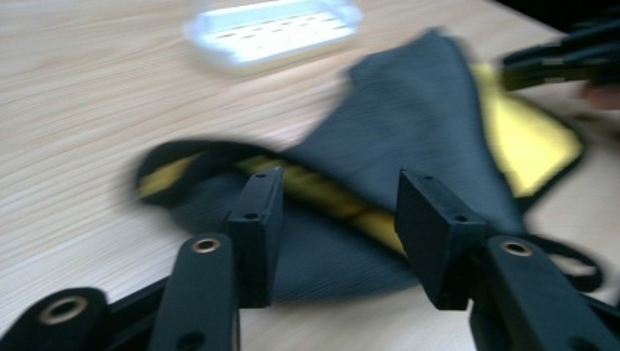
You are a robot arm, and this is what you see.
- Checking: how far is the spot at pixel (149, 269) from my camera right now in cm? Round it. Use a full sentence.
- The spot at pixel (149, 269) is at a depth of 15 centimetres.
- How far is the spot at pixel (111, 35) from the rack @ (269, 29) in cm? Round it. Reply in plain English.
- Straight-line distance, the spot at pixel (111, 35) to the rack @ (269, 29): 14 centimetres.
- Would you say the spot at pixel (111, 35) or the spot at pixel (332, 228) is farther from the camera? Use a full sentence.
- As for the spot at pixel (111, 35) and the spot at pixel (332, 228), the farther away is the spot at pixel (111, 35).
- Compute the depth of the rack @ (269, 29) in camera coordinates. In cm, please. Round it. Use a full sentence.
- Measured from the camera, the rack @ (269, 29) is 30 centimetres away.
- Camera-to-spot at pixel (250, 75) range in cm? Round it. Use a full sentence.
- The depth at the spot at pixel (250, 75) is 27 centimetres.
